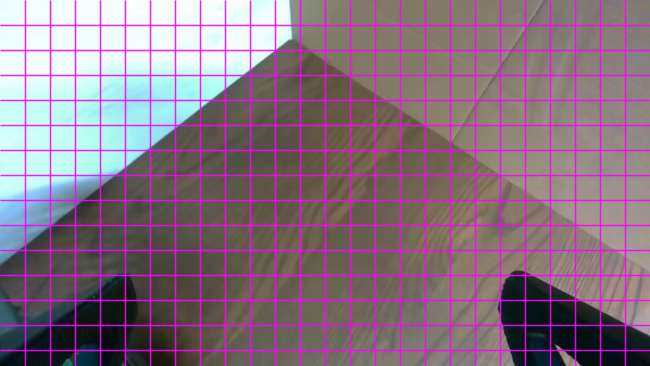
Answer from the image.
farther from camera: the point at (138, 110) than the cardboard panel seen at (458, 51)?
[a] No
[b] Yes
[b]
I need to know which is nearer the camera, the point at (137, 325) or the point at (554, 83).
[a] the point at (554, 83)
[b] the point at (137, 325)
[a]
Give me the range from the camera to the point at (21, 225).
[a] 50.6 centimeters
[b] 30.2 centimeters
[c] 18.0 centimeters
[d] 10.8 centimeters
[a]
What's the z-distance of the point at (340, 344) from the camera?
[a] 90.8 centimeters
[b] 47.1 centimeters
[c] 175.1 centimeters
[b]
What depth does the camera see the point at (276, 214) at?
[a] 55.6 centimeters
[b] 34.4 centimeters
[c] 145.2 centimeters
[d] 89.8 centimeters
[a]
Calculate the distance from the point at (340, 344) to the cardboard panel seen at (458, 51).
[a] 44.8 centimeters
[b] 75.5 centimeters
[a]
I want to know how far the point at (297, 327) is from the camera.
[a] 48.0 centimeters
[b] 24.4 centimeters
[a]
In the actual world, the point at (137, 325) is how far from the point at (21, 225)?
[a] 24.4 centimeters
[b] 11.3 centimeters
[a]
